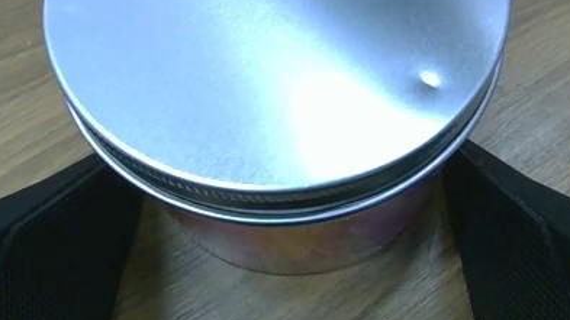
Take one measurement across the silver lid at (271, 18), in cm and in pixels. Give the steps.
Actual size ≈ 7.8 cm
Endpoints: (44, 22), (508, 14)
Size in the image = √((508 − 44)² + (22 − 14)²) = 464 px
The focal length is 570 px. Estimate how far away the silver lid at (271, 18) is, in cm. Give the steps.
Distance from the camera = focal length × actual size / size in the image = 570 × 7.8 / 464 = 9.6 cm
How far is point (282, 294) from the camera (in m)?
0.137
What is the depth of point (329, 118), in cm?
8.6
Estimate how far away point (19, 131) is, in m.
0.160
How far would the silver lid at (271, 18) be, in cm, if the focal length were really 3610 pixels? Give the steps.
Distance from the camera = focal length × actual size / size in the image = 3610 × 7.8 / 464 = 60.7 cm
